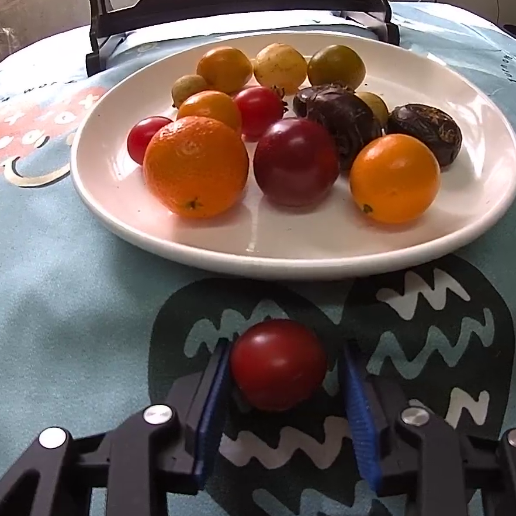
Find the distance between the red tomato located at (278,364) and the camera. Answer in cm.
It's about 10.2 cm away.
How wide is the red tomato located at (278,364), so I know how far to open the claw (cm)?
About 3.0 cm, judging by the image.
